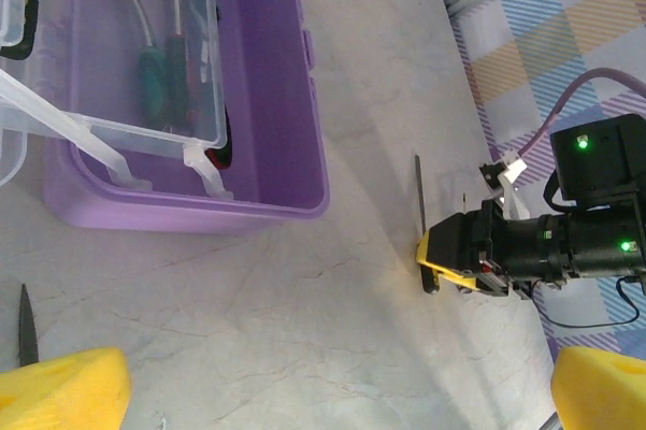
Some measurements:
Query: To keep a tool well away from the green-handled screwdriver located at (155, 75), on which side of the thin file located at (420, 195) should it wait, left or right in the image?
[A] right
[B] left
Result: A
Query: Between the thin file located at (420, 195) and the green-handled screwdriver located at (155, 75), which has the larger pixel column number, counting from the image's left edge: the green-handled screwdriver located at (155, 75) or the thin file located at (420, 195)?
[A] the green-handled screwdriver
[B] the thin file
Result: B
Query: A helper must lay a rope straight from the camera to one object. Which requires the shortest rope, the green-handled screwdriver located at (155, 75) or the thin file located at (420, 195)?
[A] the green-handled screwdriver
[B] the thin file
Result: A
